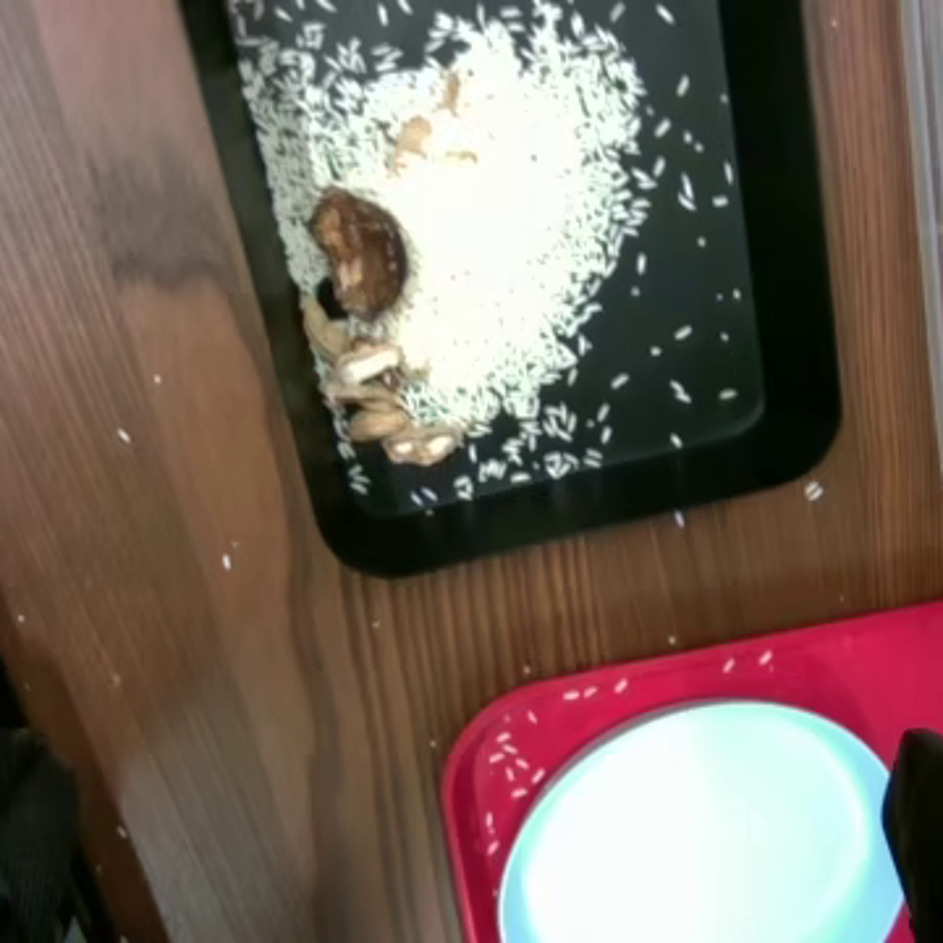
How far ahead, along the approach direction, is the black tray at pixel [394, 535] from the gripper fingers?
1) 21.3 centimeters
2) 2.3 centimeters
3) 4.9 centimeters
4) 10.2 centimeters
1) 21.3 centimeters

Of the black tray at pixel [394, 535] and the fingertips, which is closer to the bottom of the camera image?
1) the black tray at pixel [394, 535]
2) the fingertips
2) the fingertips

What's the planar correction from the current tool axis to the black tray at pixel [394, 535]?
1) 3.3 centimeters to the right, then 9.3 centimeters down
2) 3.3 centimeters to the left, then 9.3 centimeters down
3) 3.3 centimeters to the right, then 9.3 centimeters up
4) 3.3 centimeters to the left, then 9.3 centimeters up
2) 3.3 centimeters to the left, then 9.3 centimeters down

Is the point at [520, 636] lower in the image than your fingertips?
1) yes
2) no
2) no

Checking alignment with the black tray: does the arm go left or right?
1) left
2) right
1) left

